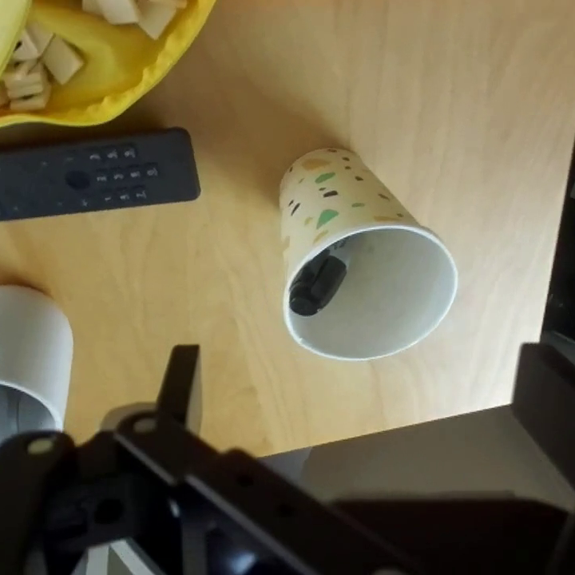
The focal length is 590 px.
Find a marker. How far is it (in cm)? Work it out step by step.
Position in the image: (319, 283)
Edge pixels: (305, 266), (340, 286)
Span in the image = √((340 - 305)² + (286 - 266)²) = 40 px
Actual span ≈ 1.9 cm
Depth = focal length · actual span / span in the image = 590 · 1.9 / 40 = 28.0 cm
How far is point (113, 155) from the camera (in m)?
0.314
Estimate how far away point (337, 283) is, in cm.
28.3
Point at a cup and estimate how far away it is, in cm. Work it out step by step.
Position in the image: (332, 197)
Edge pixels: (284, 255), (449, 251)
Span in the image = √((449 - 284)² + (255 - 251)²) = 165 px
Actual span ≈ 7.9 cm
Depth = focal length · actual span / span in the image = 590 · 7.9 / 165 = 28.2 cm
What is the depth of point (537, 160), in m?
0.377
